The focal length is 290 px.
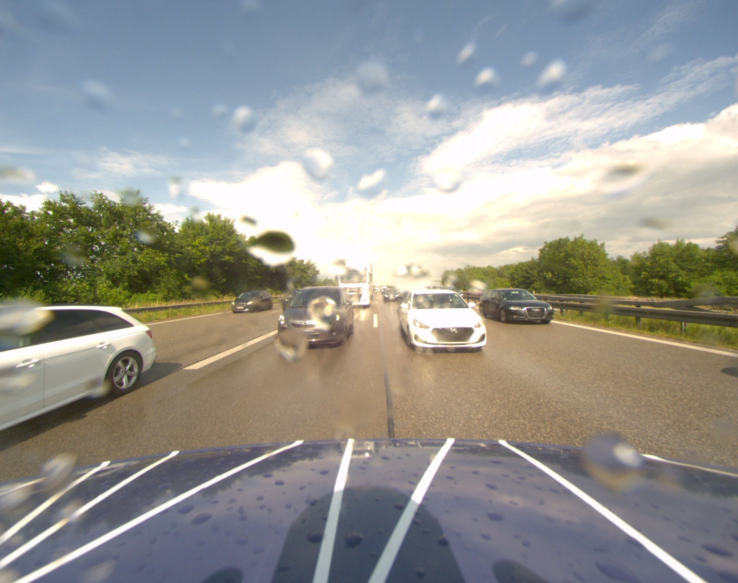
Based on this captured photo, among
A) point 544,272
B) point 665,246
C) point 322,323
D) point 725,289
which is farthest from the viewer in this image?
point 544,272

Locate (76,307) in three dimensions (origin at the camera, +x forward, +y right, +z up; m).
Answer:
(14.45, -15.37, -0.83)

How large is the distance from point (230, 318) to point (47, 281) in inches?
449

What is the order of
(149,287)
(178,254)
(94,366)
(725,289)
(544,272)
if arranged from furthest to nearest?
(544,272) > (725,289) > (178,254) > (149,287) > (94,366)

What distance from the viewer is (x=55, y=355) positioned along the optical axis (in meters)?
3.30

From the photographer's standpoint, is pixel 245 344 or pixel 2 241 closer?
pixel 245 344

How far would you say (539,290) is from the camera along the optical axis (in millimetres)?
61753

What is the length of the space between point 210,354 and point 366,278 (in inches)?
720

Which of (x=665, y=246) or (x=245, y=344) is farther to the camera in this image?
(x=665, y=246)

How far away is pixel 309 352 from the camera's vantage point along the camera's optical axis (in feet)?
25.0

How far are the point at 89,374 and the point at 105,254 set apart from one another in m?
22.0

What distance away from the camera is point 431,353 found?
24.3 feet

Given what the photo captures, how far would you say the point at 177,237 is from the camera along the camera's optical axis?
24121mm

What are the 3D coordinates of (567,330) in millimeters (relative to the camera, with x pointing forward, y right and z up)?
(10897, 6985, -1375)

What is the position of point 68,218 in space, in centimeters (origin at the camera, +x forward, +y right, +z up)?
(1840, -2016, 487)

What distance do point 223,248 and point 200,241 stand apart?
353 cm

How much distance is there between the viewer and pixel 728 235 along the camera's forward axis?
132ft

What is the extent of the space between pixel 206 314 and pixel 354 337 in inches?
611

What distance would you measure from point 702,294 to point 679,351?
37343 millimetres

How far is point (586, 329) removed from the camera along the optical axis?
11007mm

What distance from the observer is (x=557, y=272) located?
189ft

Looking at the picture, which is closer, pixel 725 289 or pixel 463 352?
pixel 463 352

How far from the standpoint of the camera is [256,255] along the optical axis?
39.3 m
